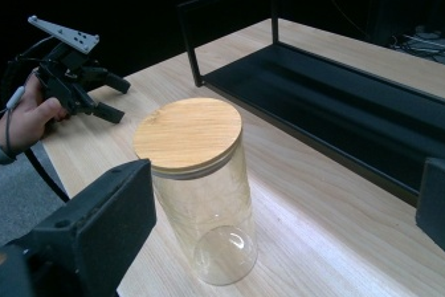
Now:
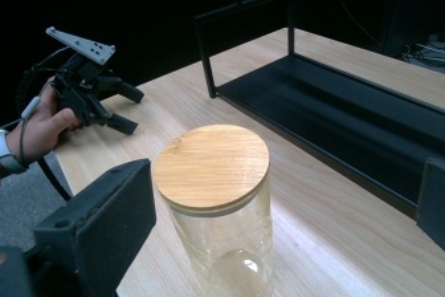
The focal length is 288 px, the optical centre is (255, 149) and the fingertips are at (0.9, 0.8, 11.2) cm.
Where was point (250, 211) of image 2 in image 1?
[225, 174]
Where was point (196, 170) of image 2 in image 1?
[173, 137]
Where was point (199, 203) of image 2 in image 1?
[174, 164]
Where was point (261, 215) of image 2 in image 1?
[236, 180]
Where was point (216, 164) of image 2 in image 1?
[191, 131]
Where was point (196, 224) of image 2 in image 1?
[172, 186]
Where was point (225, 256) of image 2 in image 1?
[204, 220]
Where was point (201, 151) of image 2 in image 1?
[178, 121]
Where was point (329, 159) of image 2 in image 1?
[311, 140]
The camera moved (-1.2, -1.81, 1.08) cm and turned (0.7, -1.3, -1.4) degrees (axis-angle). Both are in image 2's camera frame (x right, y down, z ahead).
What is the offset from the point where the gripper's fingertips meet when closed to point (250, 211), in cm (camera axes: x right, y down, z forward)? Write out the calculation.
Match in image 1: (225, 174)
Lens distortion: small
Corrected for the turn = (225, 174) rotated by (-0.7, 1.3, 1.4) degrees = (231, 177)
Shift in y = 177 - 211 = -34 px
Pixels from centre = 177 - 149 = 28 px
Depth = (focal length * move down - pixels from centre * move ahead) / shift = (288 * (-1.81) - 28 * 1.08) / (-34) = (-521.28 - 30.24) / (-34) = -551.52 / (-34) = 16.2 cm
Right of the camera = (x - centre x) * depth / focal length = (250 - 255) * 16.2 / 288 = -0.3 cm
Down from the camera = (y - centre y) * depth / focal length = (211 - 149) * 16.2 / 288 = 3.5 cm
From the fingertips = (right, down, depth) - fingertips = (-0.3, 3.5, 16.2) - (0.9, 0.8, 11.2) = (-1.2, 2.7, 5.0) cm
Is that point where the fingertips would close? no
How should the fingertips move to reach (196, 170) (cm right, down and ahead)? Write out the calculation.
Match in image 1: (173, 137)
Lens distortion: small
Corrected for the turn = (173, 137) rotated by (-0.7, 1.3, 1.4) degrees = (180, 139)
Shift in y = 139 - 170 = -31 px
Pixels from centre = 139 - 149 = -10 px
Depth = (focal length * move down - pixels from centre * move ahead) / shift = (288 * (-1.81) - (-10) * 1.08) / (-31) = (-521.28 - (-10.8)) / (-31) = -510.48 / (-31) = 16.5 cm
Right of the camera = (x - centre x) * depth / focal length = (196 - 255) * 16.5 / 288 = -3.4 cm
Down from the camera = (y - centre y) * depth / focal length = (170 - 149) * 16.5 / 288 = 1.2 cm
From the fingertips = (right, down, depth) - fingertips = (-3.4, 1.2, 16.5) - (0.9, 0.8, 11.2) = (-4.3, 0.4, 5.3) cm
Is that point where the fingertips would close? no
